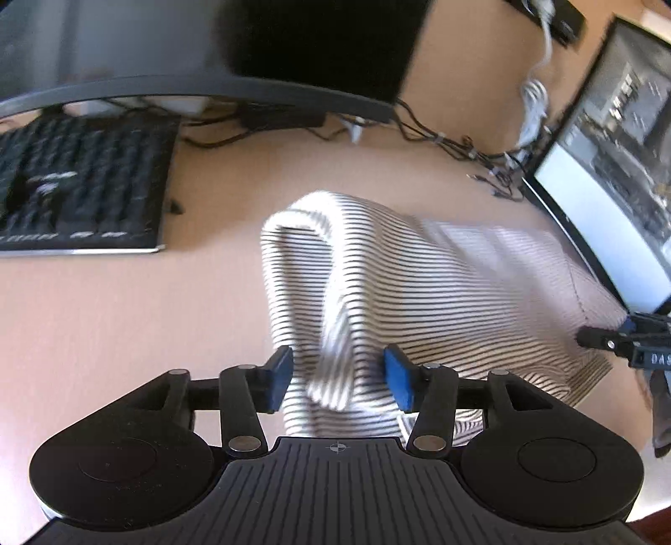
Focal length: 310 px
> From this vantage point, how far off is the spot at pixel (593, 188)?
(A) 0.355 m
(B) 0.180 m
(A)
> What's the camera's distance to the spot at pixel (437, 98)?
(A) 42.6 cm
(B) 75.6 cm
(A)
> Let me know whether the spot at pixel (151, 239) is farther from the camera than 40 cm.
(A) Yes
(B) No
(B)
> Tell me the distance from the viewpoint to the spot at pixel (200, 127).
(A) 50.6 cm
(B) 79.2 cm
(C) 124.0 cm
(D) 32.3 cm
(D)
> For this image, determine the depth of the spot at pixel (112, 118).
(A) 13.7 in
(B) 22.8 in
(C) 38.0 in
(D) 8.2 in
(D)
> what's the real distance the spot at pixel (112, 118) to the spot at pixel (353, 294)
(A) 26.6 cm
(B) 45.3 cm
(A)
